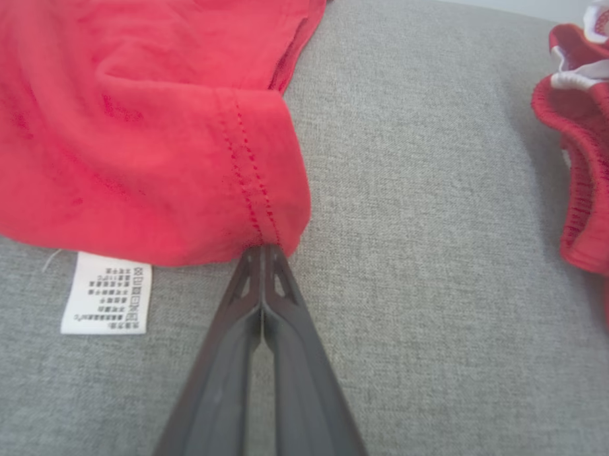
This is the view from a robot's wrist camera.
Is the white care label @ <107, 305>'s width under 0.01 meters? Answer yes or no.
no
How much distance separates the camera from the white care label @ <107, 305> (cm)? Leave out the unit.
10.6
